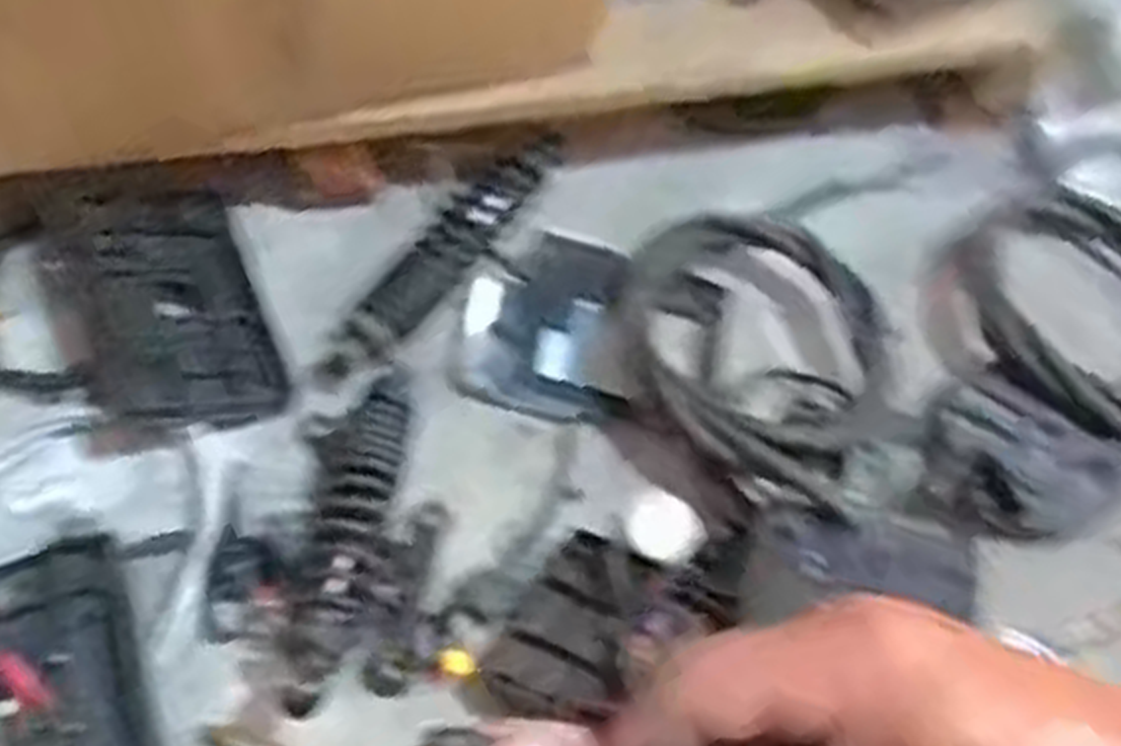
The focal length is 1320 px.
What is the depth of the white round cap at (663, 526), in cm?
84.3
